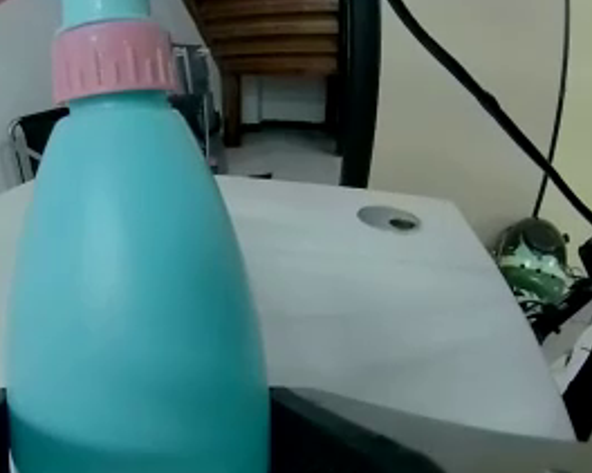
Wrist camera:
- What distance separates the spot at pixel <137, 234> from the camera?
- 51 millimetres
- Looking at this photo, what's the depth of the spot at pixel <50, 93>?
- 1077 millimetres
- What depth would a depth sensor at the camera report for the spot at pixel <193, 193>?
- 59 millimetres
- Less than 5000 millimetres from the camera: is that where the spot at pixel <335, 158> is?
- yes
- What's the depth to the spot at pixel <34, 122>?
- 927 millimetres
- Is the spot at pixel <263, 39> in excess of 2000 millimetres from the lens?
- yes
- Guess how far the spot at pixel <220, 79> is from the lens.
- 3272 millimetres
